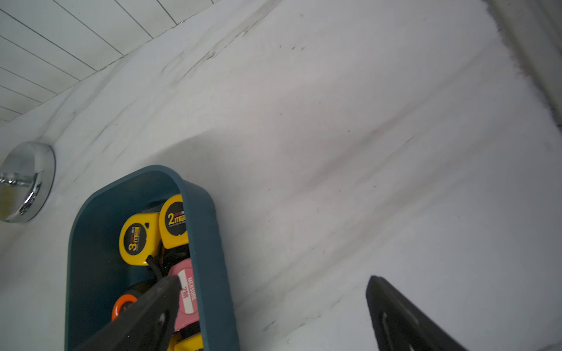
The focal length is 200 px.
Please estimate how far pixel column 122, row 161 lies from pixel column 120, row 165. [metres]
approx. 0.007 m
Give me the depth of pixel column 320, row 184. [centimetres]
approx. 20.7 cm
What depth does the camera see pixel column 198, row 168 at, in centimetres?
approx. 26.1 cm
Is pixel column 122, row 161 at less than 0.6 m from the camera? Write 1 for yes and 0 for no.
1
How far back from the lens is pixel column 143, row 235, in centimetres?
approx. 23.5 cm
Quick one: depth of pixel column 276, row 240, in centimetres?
approx. 20.9 cm
